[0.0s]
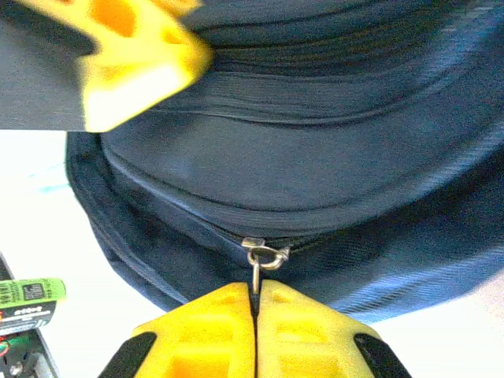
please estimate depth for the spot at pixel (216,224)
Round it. Roughly 11 centimetres
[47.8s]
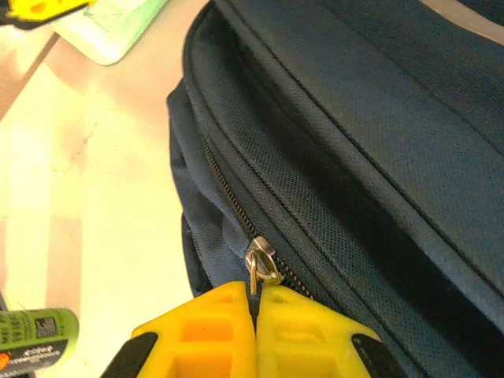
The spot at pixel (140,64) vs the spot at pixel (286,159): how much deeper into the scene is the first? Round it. Roughly 25 centimetres
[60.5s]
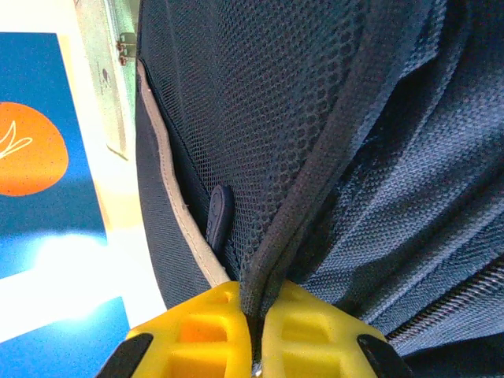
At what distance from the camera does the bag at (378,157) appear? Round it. Roughly 8 centimetres
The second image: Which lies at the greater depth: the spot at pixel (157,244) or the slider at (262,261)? The spot at pixel (157,244)
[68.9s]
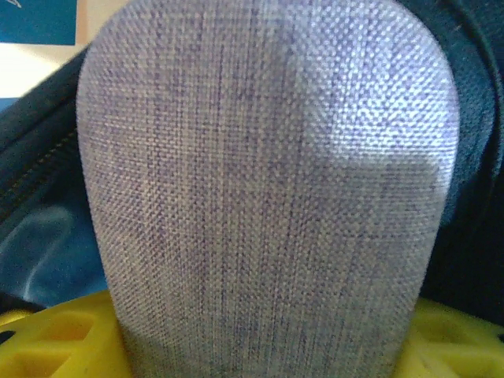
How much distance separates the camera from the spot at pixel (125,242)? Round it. Roughly 6 centimetres
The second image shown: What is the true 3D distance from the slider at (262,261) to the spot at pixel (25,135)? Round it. Roughly 47 centimetres
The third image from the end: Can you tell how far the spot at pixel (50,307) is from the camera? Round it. Roughly 31 centimetres
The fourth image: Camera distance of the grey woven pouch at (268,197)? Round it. Roughly 6 centimetres
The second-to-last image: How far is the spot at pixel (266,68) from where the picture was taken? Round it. Roughly 8 centimetres
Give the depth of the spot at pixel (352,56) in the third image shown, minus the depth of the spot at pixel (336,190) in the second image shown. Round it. -4 centimetres
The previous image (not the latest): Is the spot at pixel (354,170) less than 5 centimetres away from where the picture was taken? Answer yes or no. No
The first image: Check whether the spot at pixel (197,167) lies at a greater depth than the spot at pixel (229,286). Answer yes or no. Yes
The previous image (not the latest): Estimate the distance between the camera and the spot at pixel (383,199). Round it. Roughly 8 centimetres
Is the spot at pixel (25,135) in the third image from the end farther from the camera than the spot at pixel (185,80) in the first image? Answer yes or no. Yes
